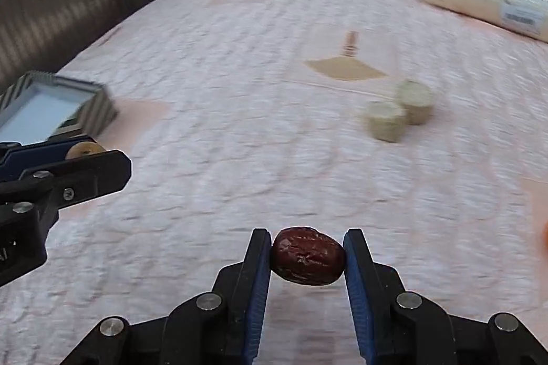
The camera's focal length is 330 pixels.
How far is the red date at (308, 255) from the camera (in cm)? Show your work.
Actual span: about 1.9 cm
Edges: (303, 284), (313, 228)
Span in the image = sqrt((313 - 303)^2 + (284 - 228)^2) = 57 px
Distance = focal length * actual span / span in the image = 330 * 1.9 / 57 = 11.0 cm
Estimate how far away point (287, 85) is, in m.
0.281
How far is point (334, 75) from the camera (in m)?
0.285
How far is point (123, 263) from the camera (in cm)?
17.3
